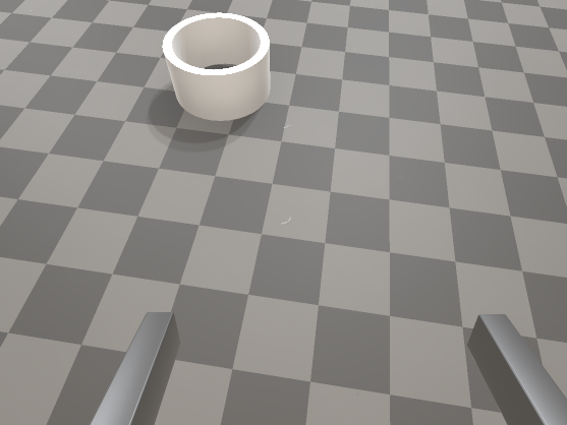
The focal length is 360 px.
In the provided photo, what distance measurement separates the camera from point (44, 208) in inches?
10.94

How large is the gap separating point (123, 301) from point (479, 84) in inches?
14.98

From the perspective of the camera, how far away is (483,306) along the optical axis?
0.241 metres

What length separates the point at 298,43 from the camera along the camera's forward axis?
0.400 m

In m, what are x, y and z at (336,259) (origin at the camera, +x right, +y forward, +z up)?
(0.038, 0.258, -0.034)

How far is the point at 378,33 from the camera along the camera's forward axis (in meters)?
0.414

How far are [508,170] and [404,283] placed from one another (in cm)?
14.9

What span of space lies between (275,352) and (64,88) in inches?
12.42

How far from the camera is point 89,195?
285 millimetres

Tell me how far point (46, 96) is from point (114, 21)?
13.0 centimetres

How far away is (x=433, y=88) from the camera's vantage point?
362mm

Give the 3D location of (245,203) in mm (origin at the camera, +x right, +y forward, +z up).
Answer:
(-29, 283, 6)

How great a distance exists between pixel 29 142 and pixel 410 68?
0.367m

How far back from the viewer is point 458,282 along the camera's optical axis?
25.0cm

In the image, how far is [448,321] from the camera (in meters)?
0.235

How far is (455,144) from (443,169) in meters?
0.033

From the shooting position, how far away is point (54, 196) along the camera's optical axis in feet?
0.932

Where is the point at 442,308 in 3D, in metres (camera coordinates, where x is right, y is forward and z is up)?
(0.107, 0.240, -0.065)
